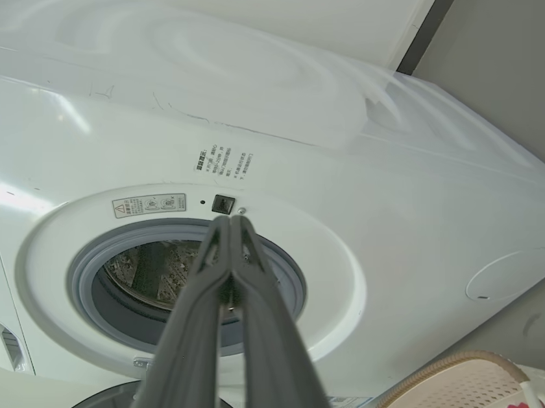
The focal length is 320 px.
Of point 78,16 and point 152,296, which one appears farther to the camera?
point 152,296

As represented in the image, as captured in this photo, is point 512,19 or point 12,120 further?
point 512,19

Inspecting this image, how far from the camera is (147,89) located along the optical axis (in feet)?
0.892

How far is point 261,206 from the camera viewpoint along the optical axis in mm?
350

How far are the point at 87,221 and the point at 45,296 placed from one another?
180 mm

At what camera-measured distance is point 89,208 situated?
32.0 cm

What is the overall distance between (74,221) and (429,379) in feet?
1.668

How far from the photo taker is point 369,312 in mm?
473

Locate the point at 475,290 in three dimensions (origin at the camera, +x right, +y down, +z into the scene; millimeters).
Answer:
(276, 118, 468)

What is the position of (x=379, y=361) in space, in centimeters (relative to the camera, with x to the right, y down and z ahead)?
(18.8, 28.0, 58.8)

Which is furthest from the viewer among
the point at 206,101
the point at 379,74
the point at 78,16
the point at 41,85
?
the point at 379,74

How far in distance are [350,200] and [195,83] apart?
197 mm

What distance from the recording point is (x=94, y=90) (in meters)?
0.241

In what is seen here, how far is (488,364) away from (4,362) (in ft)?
2.413

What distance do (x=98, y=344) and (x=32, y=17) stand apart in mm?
501

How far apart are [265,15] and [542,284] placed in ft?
2.361

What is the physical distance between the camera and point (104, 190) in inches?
11.43

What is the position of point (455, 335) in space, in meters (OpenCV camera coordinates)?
(0.297, 0.216, 0.553)

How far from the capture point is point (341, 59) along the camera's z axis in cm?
73.9

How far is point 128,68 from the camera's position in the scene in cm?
29.3

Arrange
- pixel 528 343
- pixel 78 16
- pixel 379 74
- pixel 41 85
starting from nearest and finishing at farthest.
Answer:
pixel 41 85 < pixel 78 16 < pixel 528 343 < pixel 379 74

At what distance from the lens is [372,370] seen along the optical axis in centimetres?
60.9

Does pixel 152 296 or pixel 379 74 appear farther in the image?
pixel 379 74
